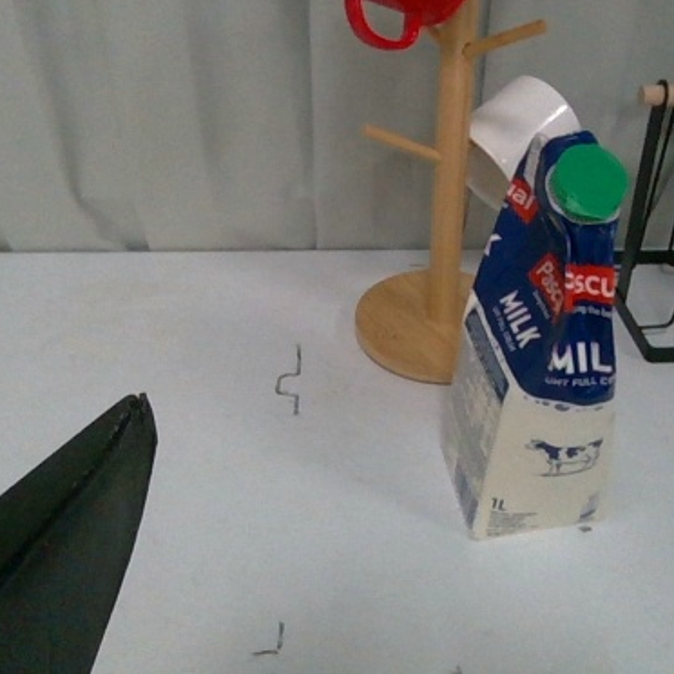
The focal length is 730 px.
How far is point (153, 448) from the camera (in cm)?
10.4
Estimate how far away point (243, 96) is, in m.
0.53
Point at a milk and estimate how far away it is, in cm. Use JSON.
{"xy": [546, 348], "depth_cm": 30.6}
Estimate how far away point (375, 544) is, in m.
0.37
